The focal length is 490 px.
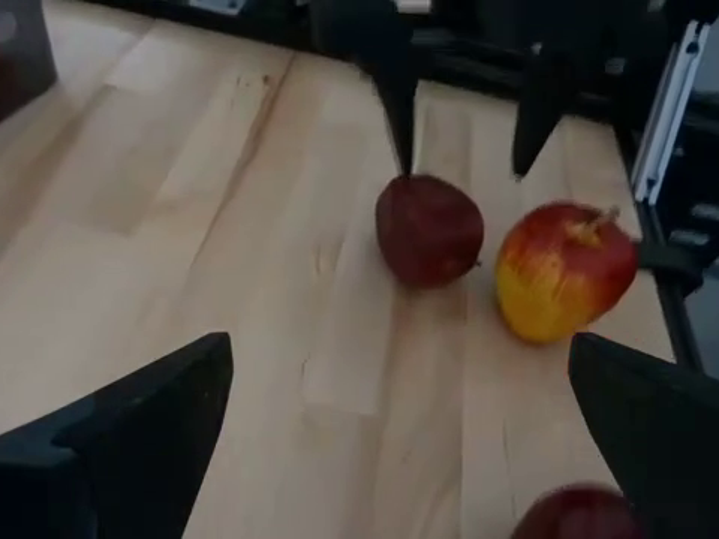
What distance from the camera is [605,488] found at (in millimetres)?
198

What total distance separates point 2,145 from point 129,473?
386 mm

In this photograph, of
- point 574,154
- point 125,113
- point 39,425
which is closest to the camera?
point 39,425

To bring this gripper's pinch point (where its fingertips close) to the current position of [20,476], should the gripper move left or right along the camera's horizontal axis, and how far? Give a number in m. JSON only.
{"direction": "left", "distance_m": 0.046}

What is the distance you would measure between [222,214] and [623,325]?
29.7 centimetres

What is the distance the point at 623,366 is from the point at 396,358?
0.216 metres

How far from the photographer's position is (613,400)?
0.091 meters

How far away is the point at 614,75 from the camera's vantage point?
483mm

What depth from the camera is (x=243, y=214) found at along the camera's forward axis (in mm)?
350

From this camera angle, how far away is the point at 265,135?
0.404m

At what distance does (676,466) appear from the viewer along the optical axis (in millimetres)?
75

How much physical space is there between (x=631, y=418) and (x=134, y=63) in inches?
18.88

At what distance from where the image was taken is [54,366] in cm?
26.5

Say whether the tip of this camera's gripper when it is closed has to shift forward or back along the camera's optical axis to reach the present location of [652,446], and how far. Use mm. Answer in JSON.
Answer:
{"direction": "back", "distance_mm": 29}

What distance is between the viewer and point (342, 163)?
39.7cm

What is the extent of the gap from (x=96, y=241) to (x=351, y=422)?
20.2 centimetres

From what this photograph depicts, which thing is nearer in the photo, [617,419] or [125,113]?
[617,419]

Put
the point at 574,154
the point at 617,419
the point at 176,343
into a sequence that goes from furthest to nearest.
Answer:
the point at 574,154 → the point at 176,343 → the point at 617,419

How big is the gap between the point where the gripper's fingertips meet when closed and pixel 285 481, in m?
0.171

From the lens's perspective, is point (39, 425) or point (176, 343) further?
point (176, 343)

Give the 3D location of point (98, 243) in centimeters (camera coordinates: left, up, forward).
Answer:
(17.1, 1.7, 31.6)

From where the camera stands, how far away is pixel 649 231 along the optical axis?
40.6cm

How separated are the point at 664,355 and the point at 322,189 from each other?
0.272 metres

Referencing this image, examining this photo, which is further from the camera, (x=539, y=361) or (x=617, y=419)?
(x=539, y=361)

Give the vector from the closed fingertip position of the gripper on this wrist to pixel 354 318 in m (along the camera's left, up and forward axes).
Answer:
(0.014, -0.011, 0.202)

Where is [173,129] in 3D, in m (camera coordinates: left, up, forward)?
(0.151, 0.113, 0.392)

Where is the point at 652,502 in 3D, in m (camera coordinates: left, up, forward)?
(-0.050, -0.040, 0.081)
